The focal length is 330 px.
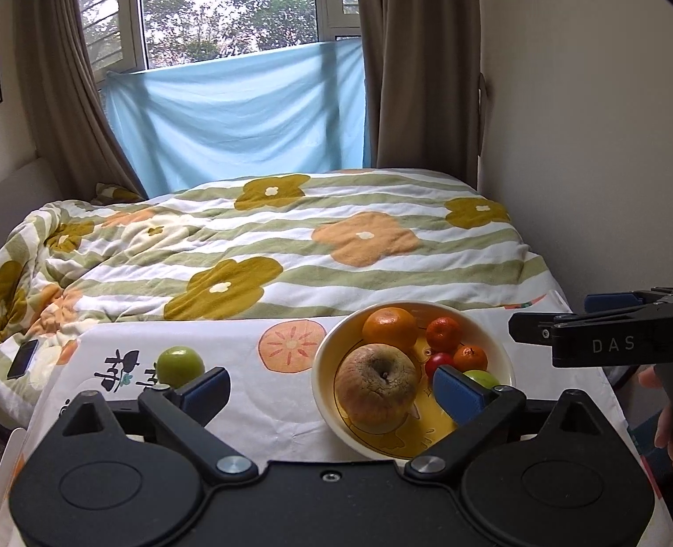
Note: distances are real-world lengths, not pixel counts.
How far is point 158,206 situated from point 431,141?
3.981 ft

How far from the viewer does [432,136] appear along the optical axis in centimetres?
138.8

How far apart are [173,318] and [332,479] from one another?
75.1cm

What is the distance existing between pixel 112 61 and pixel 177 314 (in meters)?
1.470

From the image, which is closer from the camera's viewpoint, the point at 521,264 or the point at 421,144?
the point at 521,264

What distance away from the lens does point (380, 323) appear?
33.6cm

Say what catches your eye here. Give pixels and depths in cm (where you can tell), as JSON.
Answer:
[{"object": "flowered quilt", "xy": [292, 245], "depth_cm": 89.6}, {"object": "cream bowl", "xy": [323, 365], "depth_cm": 31.7}, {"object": "large wrinkled apple", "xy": [376, 388], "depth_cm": 25.0}, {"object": "green apple", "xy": [180, 366], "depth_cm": 30.2}, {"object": "phone", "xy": [22, 357]}]

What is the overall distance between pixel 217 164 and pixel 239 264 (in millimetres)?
942

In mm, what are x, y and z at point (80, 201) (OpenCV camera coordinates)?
(-1272, -388, 1253)

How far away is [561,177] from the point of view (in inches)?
32.84

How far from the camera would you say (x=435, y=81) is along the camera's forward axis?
1226 millimetres

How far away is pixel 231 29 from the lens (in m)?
1.177

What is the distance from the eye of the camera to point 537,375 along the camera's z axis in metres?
0.313

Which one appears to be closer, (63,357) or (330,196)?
(63,357)

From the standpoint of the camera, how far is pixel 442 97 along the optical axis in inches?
49.99

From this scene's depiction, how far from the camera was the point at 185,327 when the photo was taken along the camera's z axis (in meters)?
0.411

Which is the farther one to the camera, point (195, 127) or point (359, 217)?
point (195, 127)

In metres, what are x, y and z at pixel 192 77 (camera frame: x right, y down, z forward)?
(-0.677, -0.952, 1.267)
